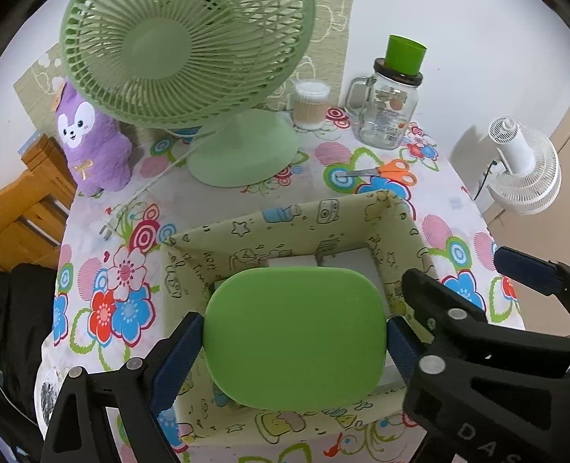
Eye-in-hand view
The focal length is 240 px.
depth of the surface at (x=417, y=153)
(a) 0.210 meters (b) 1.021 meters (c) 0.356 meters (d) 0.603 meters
c
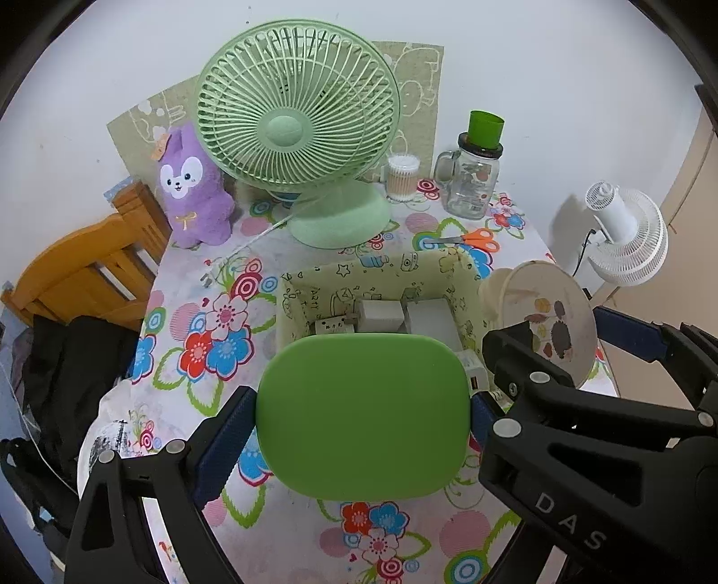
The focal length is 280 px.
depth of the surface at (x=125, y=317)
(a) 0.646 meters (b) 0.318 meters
a
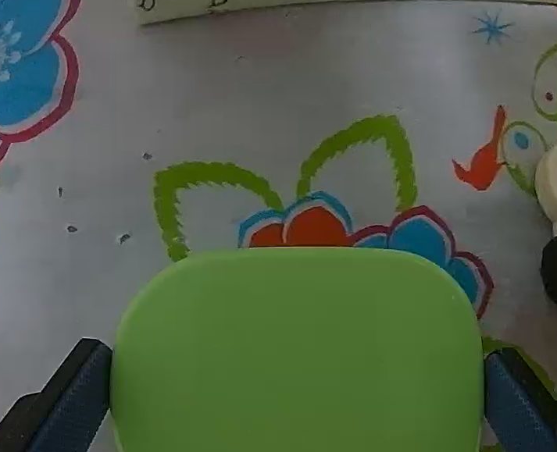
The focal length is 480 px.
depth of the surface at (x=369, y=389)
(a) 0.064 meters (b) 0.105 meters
b
